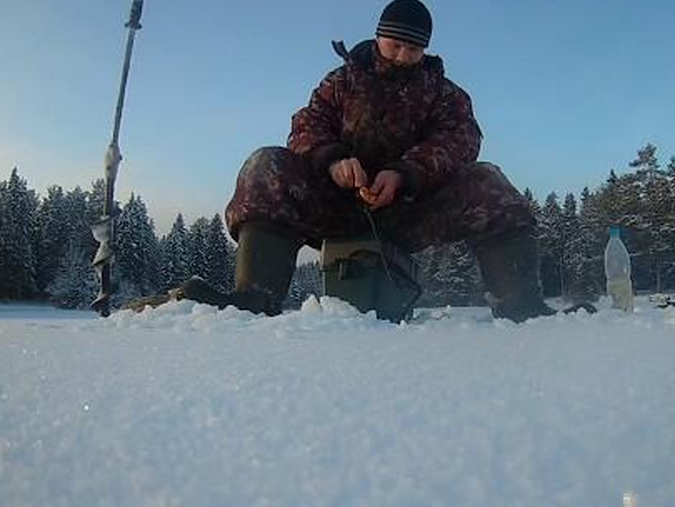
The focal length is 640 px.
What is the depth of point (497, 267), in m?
1.92
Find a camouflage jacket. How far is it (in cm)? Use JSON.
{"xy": [389, 120], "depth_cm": 194.1}
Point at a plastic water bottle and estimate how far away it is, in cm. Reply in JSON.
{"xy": [619, 272], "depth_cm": 276.0}
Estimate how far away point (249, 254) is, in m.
1.80
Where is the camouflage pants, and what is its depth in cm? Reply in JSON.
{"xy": [399, 220], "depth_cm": 195.9}
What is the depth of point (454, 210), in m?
1.91
